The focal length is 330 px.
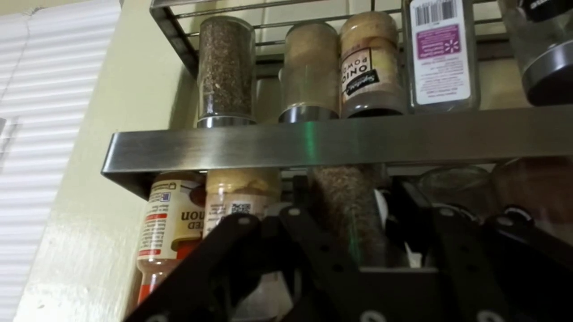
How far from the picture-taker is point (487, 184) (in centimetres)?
19.5

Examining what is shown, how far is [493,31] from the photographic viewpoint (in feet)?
0.879

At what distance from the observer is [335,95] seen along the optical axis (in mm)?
231

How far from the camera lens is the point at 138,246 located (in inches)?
8.75

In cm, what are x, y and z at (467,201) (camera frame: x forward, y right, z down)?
(19.5, 10.6, 2.3)

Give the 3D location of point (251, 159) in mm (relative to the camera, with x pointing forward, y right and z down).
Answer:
(163, -18, -1)

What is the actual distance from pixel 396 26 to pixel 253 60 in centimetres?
10.8

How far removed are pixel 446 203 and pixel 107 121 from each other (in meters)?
0.268

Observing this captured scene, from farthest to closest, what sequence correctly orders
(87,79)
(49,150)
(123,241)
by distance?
(87,79), (49,150), (123,241)

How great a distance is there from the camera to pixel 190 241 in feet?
0.625

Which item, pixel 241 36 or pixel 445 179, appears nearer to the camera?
pixel 445 179

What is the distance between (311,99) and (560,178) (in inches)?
5.63

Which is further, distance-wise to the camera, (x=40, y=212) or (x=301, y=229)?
(x=40, y=212)

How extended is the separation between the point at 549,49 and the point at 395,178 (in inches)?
4.15

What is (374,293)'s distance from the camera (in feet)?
0.249

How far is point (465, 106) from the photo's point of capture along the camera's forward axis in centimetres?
19.8

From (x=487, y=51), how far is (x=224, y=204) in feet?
0.790

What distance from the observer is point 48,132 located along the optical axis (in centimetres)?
42.0

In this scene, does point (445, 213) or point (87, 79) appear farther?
point (87, 79)

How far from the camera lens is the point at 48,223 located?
0.247 meters

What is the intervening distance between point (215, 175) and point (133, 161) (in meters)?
0.044

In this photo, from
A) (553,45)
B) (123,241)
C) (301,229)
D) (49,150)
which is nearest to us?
(301,229)

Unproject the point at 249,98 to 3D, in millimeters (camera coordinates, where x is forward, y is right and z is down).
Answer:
(245, -29, -48)
